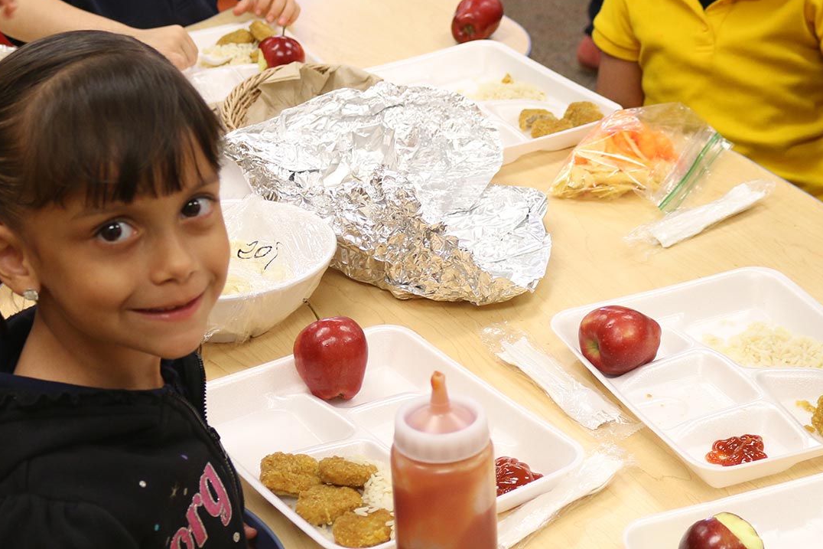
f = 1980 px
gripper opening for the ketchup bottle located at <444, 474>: 0.05 m.
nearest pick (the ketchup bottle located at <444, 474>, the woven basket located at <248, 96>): The ketchup bottle.
